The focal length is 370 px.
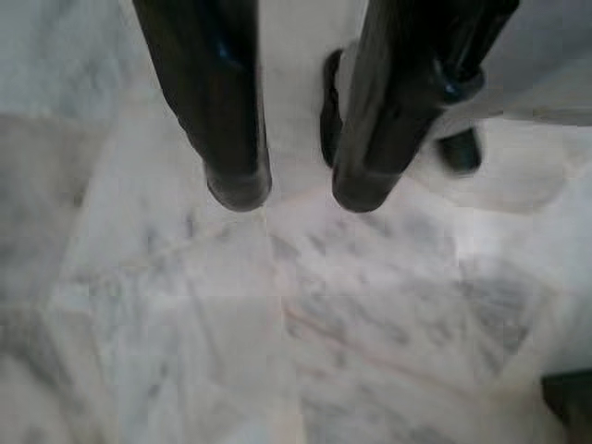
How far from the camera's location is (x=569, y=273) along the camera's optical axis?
0.64 meters

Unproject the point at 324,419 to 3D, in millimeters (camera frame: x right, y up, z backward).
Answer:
(46, -346, -633)

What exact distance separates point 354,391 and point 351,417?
0.05 metres

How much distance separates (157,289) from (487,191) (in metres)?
0.58

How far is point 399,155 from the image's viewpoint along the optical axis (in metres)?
0.07

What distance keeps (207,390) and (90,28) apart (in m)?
0.64

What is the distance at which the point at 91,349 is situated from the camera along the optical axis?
24.27 inches

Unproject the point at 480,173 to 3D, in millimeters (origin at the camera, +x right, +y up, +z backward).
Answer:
(312, 82, -616)

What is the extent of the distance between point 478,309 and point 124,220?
0.63 m

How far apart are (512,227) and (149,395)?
69.3 centimetres

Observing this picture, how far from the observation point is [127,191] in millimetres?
603

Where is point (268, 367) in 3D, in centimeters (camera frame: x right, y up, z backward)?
(-5.0, -25.2, -62.7)

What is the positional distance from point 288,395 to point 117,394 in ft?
0.97

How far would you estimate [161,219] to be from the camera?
60.8 centimetres

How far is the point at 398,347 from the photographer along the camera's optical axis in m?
0.63

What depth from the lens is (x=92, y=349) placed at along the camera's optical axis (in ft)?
2.02

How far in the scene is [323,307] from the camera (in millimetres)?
625

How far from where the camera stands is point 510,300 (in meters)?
0.64
